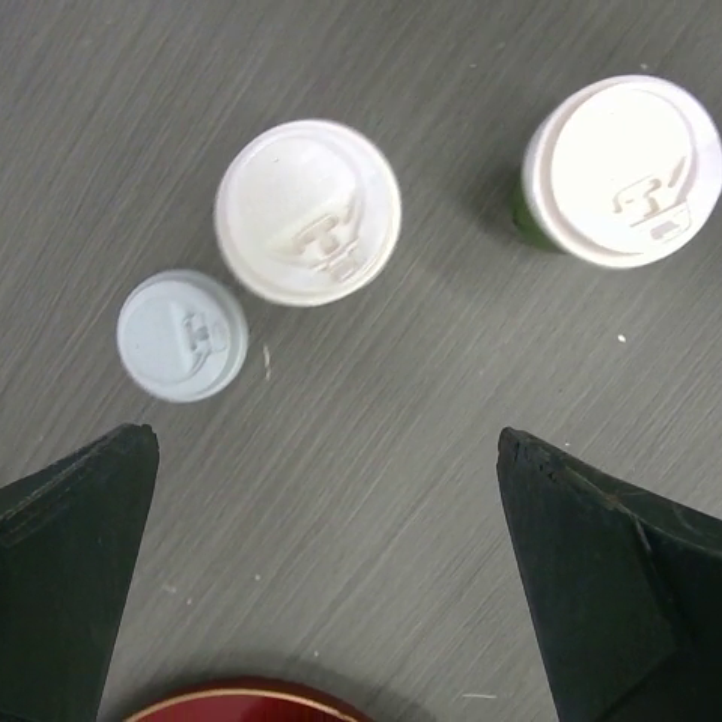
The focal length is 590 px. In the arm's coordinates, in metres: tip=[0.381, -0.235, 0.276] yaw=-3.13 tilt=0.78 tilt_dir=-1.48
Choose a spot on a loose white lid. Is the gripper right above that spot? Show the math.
Loose white lid: pixel (182, 334)
Going straight down, the gripper lands at: (356, 354)
Error right in the image ~ -0.117 m
Error up in the image ~ 0.014 m
Image right, in the arm's axes = (cos(yaw), sin(yaw)) = (cos(-3.13), sin(-3.13)) = (-1.000, -0.012)
Image up, in the arm's axes = (-sin(yaw), cos(yaw)) = (0.012, -1.000)
Move = error right * image right + error up * image up = -0.117 * (-1.000, -0.012) + 0.014 * (0.012, -1.000) = (0.117, -0.013) m
New position = tip + move = (0.381, -0.235) + (0.117, -0.013) = (0.498, -0.248) m
Length of the move = sqrt(0.117**2 + (-0.013)**2) = 0.118 m
Lined up (within 0.02 m)? 0.118 >= 0.02, so no
